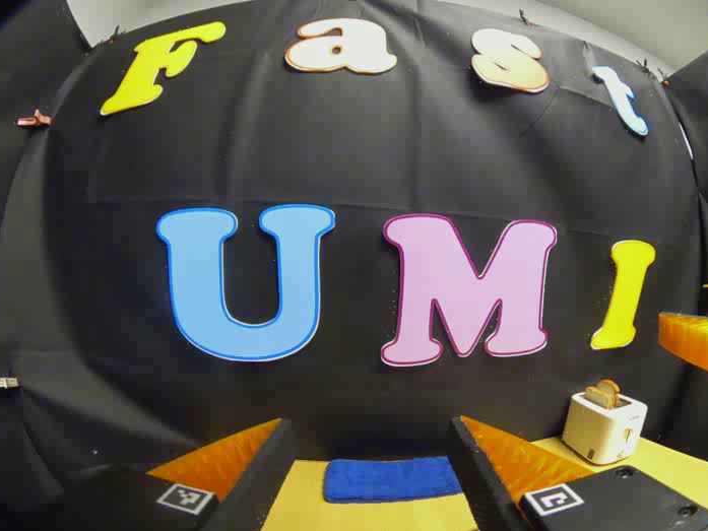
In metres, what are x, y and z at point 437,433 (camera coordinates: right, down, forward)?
(0.180, 0.422, 0.626)

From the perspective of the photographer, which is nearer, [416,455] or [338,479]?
[338,479]

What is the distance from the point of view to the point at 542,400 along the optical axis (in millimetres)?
631

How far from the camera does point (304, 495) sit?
528 mm

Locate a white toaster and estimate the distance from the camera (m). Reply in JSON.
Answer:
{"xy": [604, 425], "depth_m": 0.477}

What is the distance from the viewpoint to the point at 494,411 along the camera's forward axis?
62.5 cm

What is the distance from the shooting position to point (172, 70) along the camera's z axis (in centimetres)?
56.1

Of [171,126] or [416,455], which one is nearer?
[171,126]

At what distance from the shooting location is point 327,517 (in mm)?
454

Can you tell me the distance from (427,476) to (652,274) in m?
0.81

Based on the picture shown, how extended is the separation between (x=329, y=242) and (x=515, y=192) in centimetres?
37.9

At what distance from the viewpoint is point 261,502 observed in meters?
0.09

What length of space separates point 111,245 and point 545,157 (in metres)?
0.95

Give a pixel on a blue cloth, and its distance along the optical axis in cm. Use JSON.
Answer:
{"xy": [391, 478], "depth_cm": 56.1}

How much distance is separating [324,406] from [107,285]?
21.84 inches

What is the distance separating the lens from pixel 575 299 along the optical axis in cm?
59.9

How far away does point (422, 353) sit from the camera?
58.7cm

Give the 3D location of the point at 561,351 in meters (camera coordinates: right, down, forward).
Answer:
(0.466, 0.220, 0.613)
